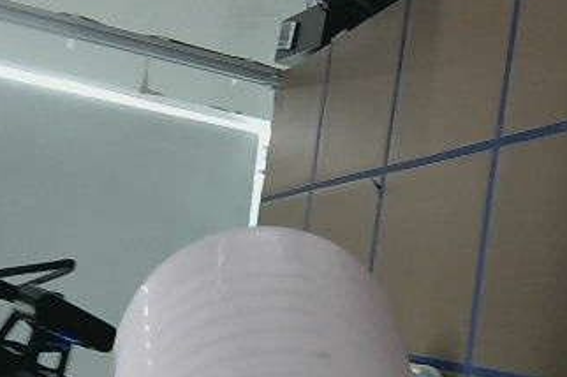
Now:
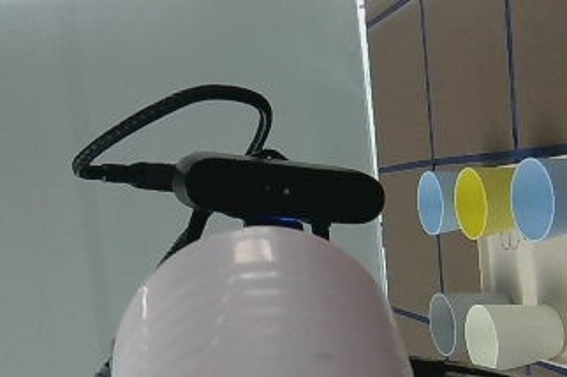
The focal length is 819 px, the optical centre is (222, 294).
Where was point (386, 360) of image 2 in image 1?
moved
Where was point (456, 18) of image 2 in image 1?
[335, 220]
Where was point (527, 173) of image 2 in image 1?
hidden
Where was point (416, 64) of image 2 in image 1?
hidden
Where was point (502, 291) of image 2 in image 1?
out of view
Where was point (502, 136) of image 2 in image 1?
hidden
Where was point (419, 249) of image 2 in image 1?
out of view
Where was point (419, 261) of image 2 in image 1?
out of view
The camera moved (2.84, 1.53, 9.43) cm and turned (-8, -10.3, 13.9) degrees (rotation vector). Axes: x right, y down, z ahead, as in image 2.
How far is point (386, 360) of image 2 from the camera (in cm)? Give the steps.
Same point in image 1: it moved, so can't triangulate
Estimated depth ≈ 16.1 cm
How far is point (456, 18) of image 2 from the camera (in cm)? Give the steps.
Same point in image 1: (335, 220)
Lens distortion: small
With the camera's turn undone = (335, 220) rotated by (8, 10.3, -13.9) degrees = (457, 52)
Disparity in y = 52 − 18 = 34 px
Pixels from centre = 52 − 294 = -242 px
Depth = (focal length × move down − pixels from centre × move ahead) / disparity = (819 × 1.53 − (-242) × 9.43) / 34 = (1253.07 − (-2282.06)) / 34 = 3535.13 / 34 = 104.0 cm
